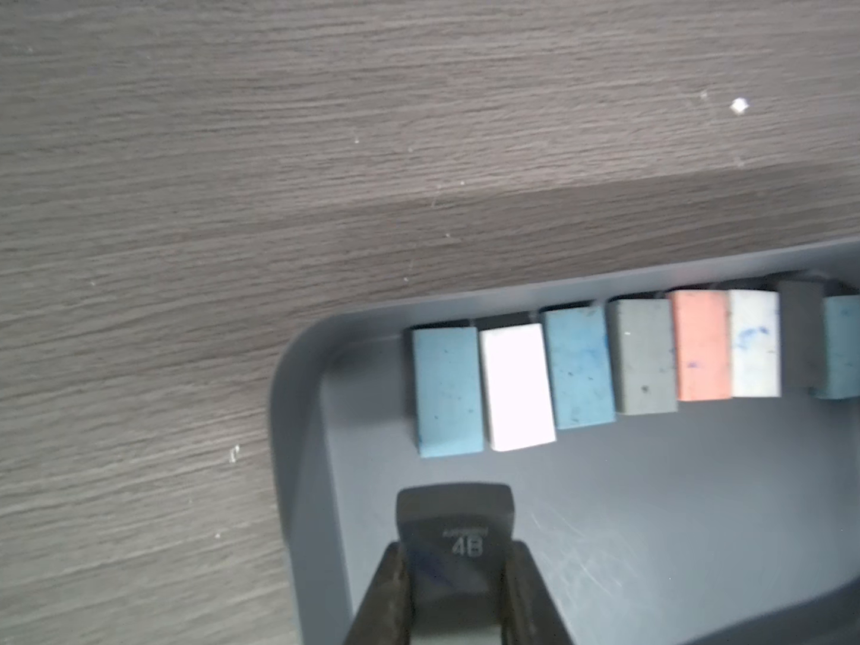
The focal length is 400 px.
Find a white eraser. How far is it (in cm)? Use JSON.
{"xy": [516, 379], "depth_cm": 15.2}
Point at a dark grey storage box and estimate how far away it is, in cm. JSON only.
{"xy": [761, 543], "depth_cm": 18.7}
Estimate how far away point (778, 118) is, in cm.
19.5
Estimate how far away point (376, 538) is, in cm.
15.2
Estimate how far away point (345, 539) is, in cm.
15.0
